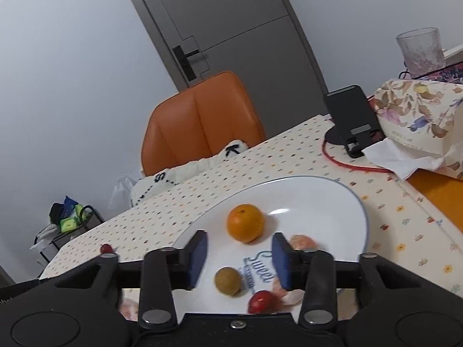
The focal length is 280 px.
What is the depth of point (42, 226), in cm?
187.9
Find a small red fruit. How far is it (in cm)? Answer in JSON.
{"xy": [262, 303], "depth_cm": 18.7}
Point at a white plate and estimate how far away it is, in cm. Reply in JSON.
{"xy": [319, 208], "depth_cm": 26.5}
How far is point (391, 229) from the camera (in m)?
0.215
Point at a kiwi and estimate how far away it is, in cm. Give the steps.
Position in the image: (227, 280)
Edge pixels: (214, 281), (241, 281)
Size in the image = 241 - 214 = 27 px
Real size ≈ 2.4 cm
Distance = focal length · real size / size in the image = 280 · 2.4 / 27 = 24.9 cm
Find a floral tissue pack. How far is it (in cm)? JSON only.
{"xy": [438, 120], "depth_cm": 20.7}
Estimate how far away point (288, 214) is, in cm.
29.2
